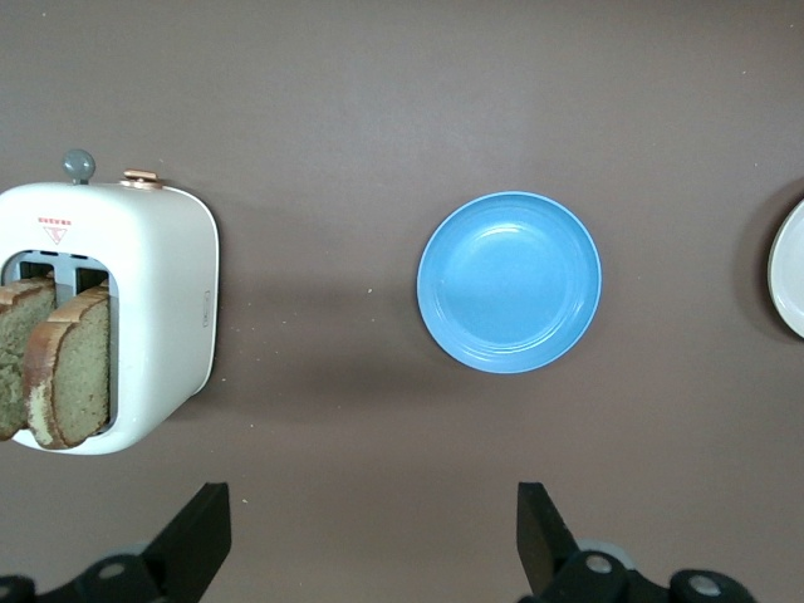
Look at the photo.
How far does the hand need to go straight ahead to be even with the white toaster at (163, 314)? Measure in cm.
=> about 24.5 cm
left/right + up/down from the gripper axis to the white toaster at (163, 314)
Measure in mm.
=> 193 mm left, 34 mm up
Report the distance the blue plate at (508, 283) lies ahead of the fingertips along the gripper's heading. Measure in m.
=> about 0.382 m
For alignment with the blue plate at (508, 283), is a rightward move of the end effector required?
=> yes
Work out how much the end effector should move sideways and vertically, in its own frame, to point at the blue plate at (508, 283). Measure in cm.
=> 12.2 cm right, 5.5 cm up
